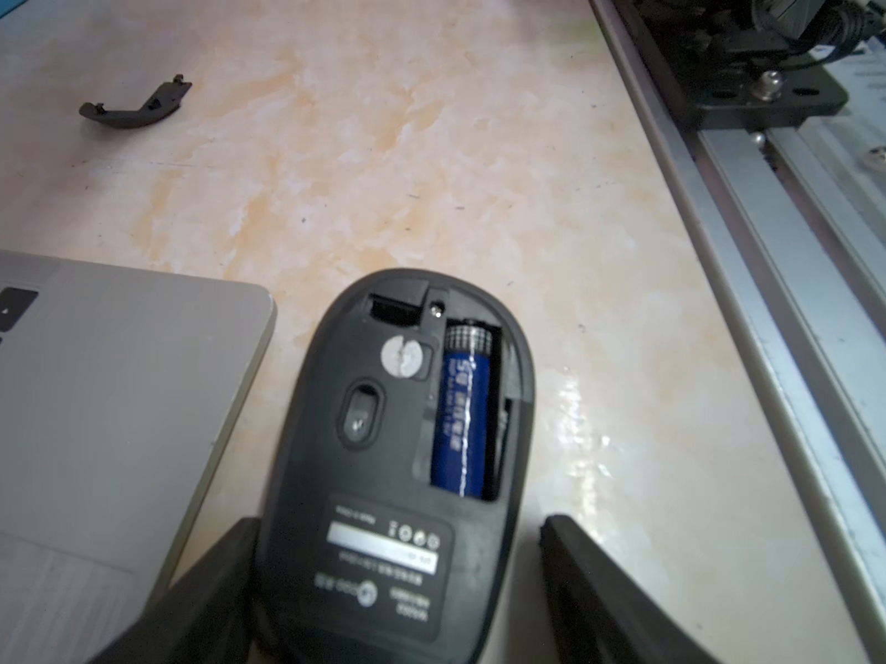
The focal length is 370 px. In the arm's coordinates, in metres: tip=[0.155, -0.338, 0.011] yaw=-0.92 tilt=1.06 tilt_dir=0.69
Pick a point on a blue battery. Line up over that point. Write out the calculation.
Blue battery: pixel (461, 424)
Spot straight below the gripper: (399, 538)
Offset right in the image: about 0.016 m
Offset up in the image: about 0.021 m
Image right, in the arm's axes = (cos(yaw), sin(yaw)) = (cos(-0.92), sin(-0.92)) = (0.606, -0.796)
Image up, in the arm's axes = (-sin(yaw), cos(yaw)) = (0.796, 0.606)
Move = offset right * image right + offset up * image up = 0.016 * (0.606, -0.796) + 0.021 * (0.796, 0.606) = (0.026, 0.000) m
Target = tip + move = (0.155, -0.338) + (0.026, 0.000) = (0.181, -0.338) m
Length of the move = sqrt(0.026^2 + 0.000^2) = 0.026 m
Lined up before moving (within 0.02 m)? 0.026 >= 0.02, so no
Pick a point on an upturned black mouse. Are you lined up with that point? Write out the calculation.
Upturned black mouse: pixel (397, 401)
Spot straight below the gripper: (399, 538)
Offset right in the image: about 0.001 m
Offset up in the image: about 0.026 m
Image right, in the arm's axes = (cos(yaw), sin(yaw)) = (cos(-0.92), sin(-0.92)) = (0.606, -0.796)
Image up, in the arm's axes = (-sin(yaw), cos(yaw)) = (0.796, 0.606)
Move = offset right * image right + offset up * image up = 0.001 * (0.606, -0.796) + 0.026 * (0.796, 0.606) = (0.021, 0.015) m
Target = tip + move = (0.155, -0.338) + (0.021, 0.015) = (0.176, -0.323) m
Length of the move = sqrt(0.021^2 + 0.015^2) = 0.026 m
Lined up (within 0.02 m)? 0.026 >= 0.02, so no
